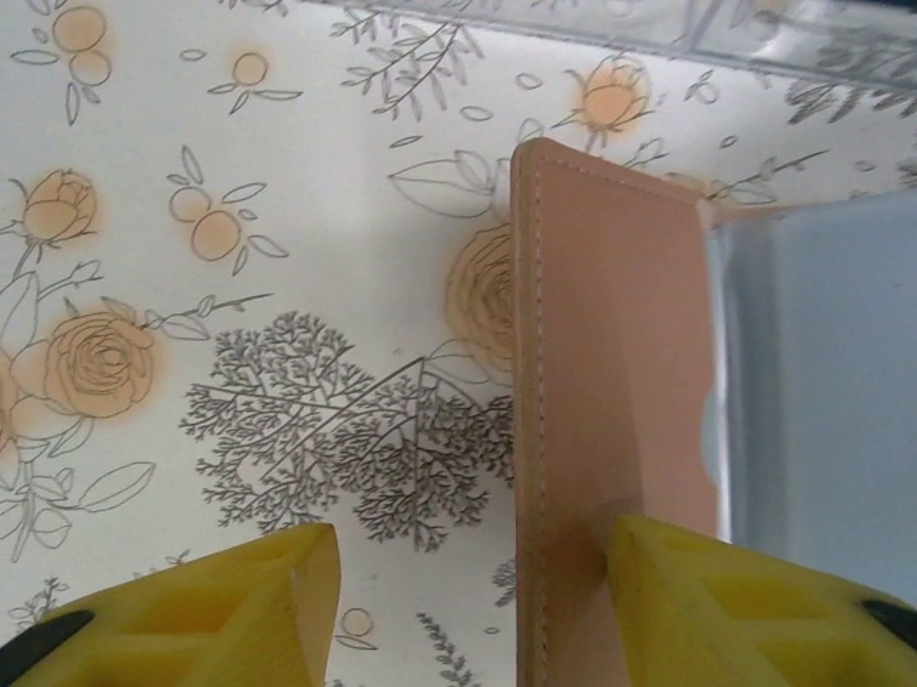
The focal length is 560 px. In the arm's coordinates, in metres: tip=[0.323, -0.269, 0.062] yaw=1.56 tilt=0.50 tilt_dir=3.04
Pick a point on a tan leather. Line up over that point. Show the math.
Tan leather: pixel (612, 372)
Where the gripper would land: (463, 491)
Error right in the picture ≈ 0.028 m
Error up in the picture ≈ 0.029 m
Picture right, in the arm's axes = (cos(yaw), sin(yaw)) = (cos(1.56), sin(1.56)) = (0.011, 1.000)
Picture up, in the arm's axes = (-sin(yaw), cos(yaw)) = (-1.000, 0.011)
Move = error right × picture right + error up × picture up = 0.028 × (0.011, 1.000) + 0.029 × (-1.000, 0.011) = (-0.029, 0.028) m
Target = tip + move = (0.323, -0.269) + (-0.029, 0.028) = (0.294, -0.241) m
Length of the move = √((-0.029)² + 0.028²) = 0.040 m
Lined up to begin with (within 0.02 m)? 0.040 ≥ 0.02, so no
